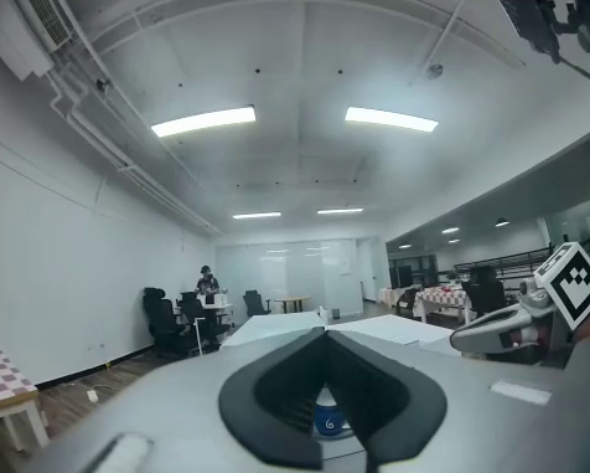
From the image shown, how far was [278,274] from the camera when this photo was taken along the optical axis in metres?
5.938

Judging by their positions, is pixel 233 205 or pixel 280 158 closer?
pixel 280 158

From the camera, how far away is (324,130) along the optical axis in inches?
131.71

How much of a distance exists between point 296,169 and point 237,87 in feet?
8.374

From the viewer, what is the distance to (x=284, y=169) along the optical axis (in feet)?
15.256

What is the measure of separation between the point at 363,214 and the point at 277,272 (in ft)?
11.898

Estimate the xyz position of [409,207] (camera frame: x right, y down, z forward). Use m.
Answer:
(3.273, -0.849, 4.728)

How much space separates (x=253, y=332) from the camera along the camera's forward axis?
158.2 cm

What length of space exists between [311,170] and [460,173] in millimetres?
3480

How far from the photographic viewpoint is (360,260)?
6055mm

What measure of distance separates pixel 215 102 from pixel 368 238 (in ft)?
20.098

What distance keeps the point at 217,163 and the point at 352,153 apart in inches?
125.04

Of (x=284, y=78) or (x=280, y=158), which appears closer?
(x=284, y=78)

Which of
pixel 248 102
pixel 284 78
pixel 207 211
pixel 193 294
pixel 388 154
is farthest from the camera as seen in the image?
pixel 207 211

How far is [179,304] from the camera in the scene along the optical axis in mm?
3293

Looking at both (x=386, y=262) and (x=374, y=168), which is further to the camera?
(x=386, y=262)

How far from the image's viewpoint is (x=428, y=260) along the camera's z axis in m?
5.240

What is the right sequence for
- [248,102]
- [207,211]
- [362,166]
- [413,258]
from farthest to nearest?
[207,211]
[413,258]
[362,166]
[248,102]

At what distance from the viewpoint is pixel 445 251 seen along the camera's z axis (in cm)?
539.3

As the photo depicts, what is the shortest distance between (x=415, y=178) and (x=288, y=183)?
356.9 centimetres

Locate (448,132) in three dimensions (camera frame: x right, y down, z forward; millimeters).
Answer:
(2992, -2162, 2724)

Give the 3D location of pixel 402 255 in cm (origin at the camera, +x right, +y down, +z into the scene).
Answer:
(345.5, 60.6, 541.5)

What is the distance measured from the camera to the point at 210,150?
3.760 m
